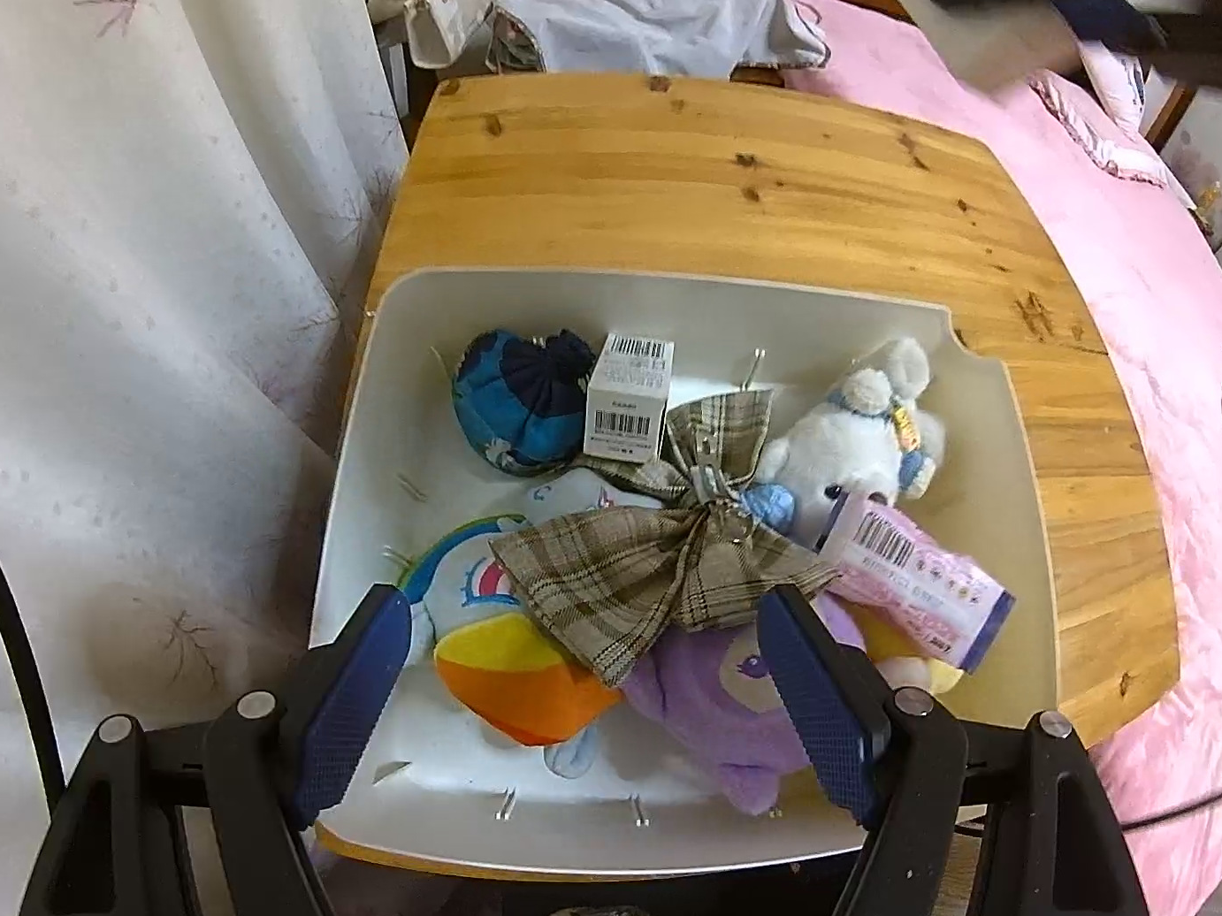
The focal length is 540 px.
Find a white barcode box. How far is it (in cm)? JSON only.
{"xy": [630, 390], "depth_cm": 23.6}
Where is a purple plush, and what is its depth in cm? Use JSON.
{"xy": [718, 708], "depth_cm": 17.7}
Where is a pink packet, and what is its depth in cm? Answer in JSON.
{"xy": [922, 584], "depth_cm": 18.2}
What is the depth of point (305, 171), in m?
0.460
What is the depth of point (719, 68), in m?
0.832
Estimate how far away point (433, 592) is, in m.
0.219
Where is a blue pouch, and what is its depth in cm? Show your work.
Position in the image: (514, 398)
Opposite edges: (524, 337), (524, 476)
Size in the image = 476 - 337 = 139 px
Actual size: about 7.2 cm
Depth = focal length * actual size / size in the image = 540 * 7.2 / 139 = 28.0 cm
